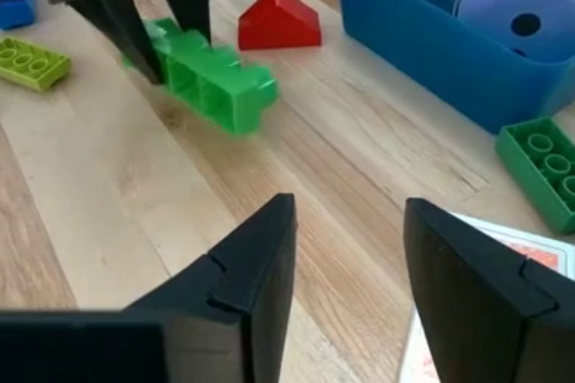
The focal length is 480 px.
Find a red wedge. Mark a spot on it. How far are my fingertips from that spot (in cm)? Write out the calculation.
Where the fingertips would meet: pixel (351, 214), depth ≈ 10.9 cm
Red wedge: pixel (277, 19), depth ≈ 35.7 cm
Ahead = object depth - fingertip depth = 35.7 - 10.9 = 24.8 cm
Right of the fingertips ≈ -3.1 cm
Down from the fingertips ≈ -10.3 cm
Total distance = √(ahead² + right² + down²) = √(24.8² + (-3.1)² + (-10.3)²) = 27.0 cm
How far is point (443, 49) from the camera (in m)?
0.298
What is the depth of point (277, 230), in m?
0.085
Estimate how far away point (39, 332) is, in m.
0.035
